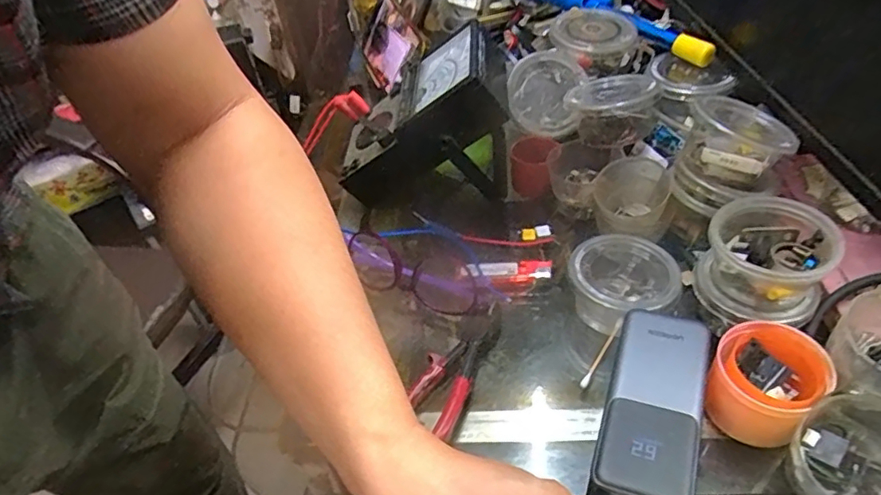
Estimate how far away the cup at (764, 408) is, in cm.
36.3
